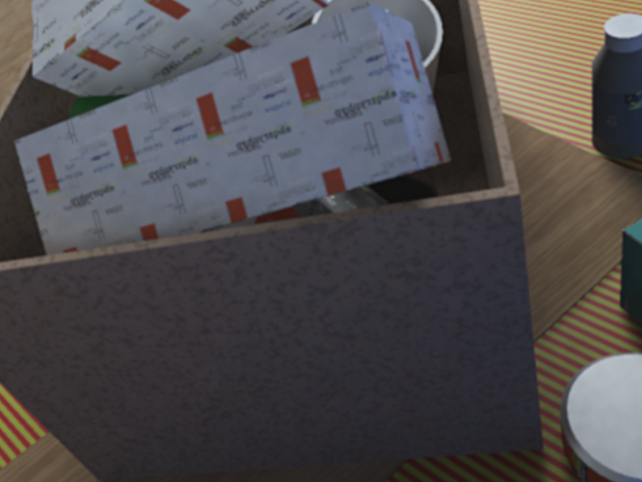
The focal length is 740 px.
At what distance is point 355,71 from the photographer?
1.037 ft

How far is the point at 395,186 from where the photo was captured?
1.837ft

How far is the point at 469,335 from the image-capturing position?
1.239 ft

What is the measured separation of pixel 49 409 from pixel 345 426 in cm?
18.0

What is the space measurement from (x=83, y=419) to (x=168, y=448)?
0.06m

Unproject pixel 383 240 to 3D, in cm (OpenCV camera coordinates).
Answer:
(2.7, 0.0, 32.8)

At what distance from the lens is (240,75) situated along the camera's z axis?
1.101ft

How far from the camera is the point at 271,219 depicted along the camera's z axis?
0.46 metres

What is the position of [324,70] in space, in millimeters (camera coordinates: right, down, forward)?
(1, -75, 321)

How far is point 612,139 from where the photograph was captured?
59.4 centimetres

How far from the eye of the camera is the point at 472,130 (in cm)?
66.5

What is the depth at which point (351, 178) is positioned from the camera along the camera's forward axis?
1.063 ft

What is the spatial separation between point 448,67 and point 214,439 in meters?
0.43

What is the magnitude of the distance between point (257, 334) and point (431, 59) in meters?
0.23

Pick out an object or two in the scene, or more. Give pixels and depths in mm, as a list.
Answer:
- box (240, 136): 340 mm
